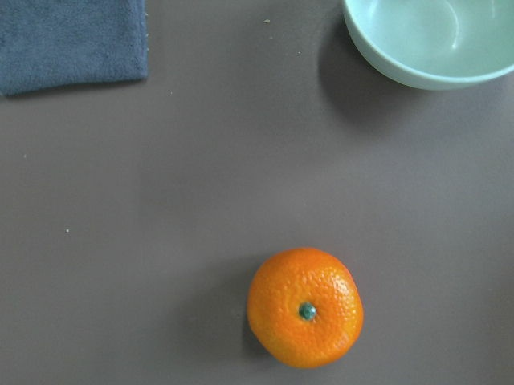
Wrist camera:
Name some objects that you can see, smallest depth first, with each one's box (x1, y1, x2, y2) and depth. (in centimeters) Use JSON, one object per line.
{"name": "light green bowl", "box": [343, 0, 514, 90], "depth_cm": 25.3}
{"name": "blue cloth", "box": [0, 0, 147, 95], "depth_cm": 25.8}

